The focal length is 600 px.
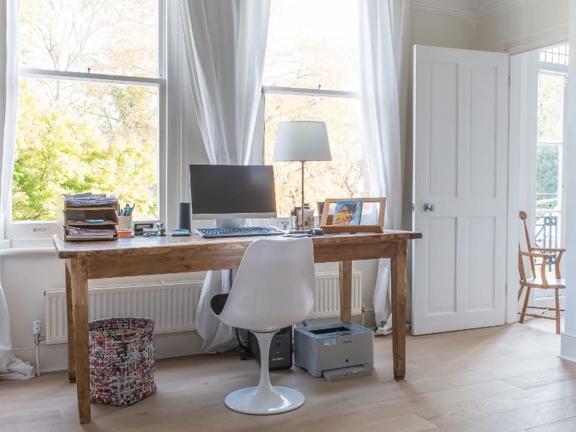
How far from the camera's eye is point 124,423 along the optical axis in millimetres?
2746

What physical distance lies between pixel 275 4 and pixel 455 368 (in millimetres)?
2647

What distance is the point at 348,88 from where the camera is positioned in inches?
172

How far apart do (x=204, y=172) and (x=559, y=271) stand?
9.92ft

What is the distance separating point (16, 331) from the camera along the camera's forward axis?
11.6ft

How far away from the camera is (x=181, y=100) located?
382 centimetres

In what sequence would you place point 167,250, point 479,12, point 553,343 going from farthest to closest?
point 479,12, point 553,343, point 167,250

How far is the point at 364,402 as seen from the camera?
116 inches

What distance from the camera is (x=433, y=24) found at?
4.67 m

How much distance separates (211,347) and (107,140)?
4.69 ft

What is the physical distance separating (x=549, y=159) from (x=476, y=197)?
4.73 ft

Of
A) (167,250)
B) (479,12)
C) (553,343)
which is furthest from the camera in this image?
(479,12)

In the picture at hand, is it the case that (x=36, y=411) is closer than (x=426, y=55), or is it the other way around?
(x=36, y=411)

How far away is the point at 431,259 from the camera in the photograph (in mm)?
4320

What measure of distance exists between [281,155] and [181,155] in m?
0.71

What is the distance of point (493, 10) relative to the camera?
4.64m

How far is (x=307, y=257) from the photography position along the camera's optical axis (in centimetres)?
276

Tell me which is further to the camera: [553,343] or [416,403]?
[553,343]

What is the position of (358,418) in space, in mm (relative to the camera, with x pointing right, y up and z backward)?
(325, -927, -2731)

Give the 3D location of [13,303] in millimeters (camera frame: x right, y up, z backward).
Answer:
(-1568, -500, -3514)

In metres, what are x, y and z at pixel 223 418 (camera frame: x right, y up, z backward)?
(-0.30, -0.93, -2.77)

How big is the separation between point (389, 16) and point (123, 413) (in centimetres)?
317

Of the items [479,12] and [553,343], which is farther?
[479,12]
